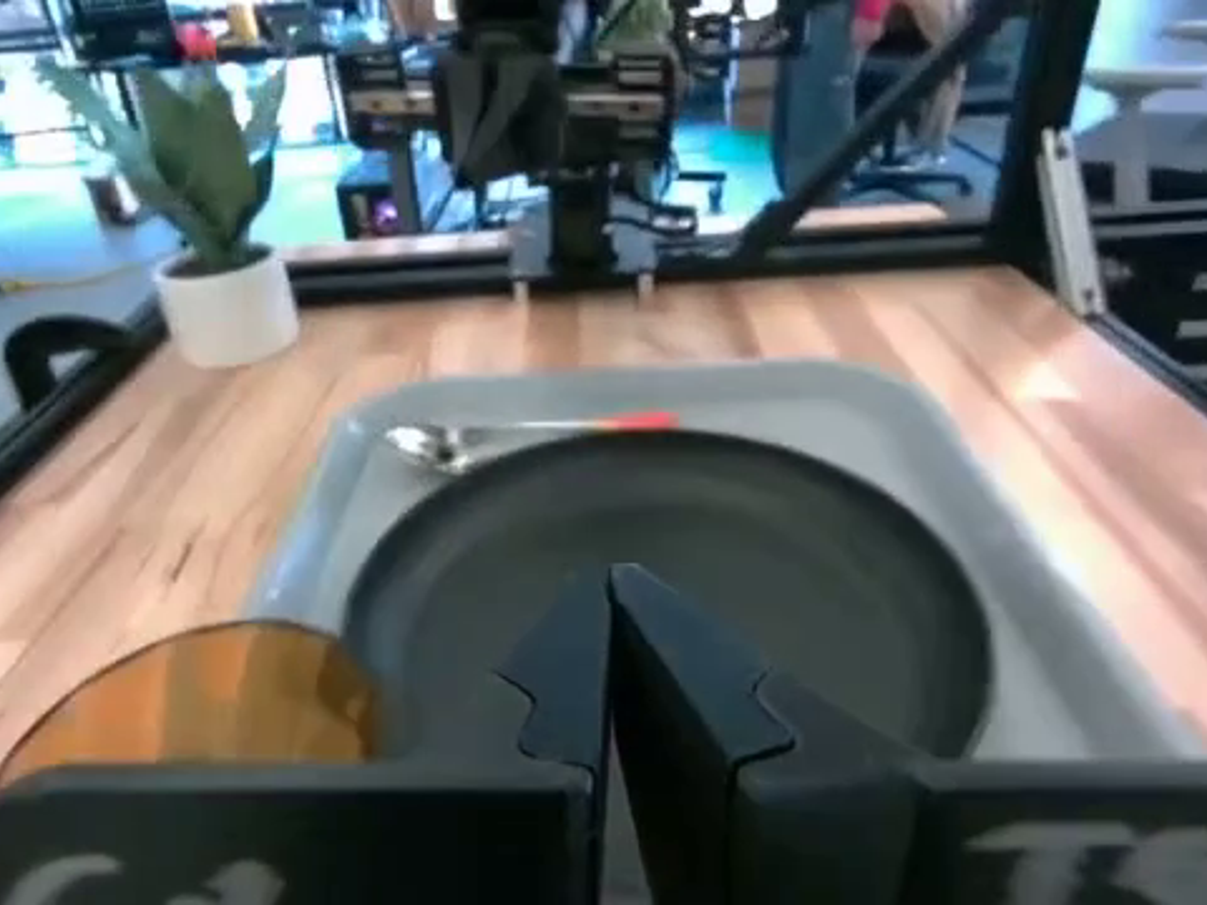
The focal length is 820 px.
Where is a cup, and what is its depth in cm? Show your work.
Location: (192, 705)
Edge pixels: (45, 712), (371, 685)
Size in pixels = √((371 − 45)² + (712 − 685)²) = 327 px
Actual size ≈ 7.8 cm
Depth = focal length × actual size / size in pixels = 820 × 7.8 / 327 = 19.6 cm
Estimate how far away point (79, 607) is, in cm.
40.8
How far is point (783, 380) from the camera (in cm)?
51.4
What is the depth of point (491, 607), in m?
0.367
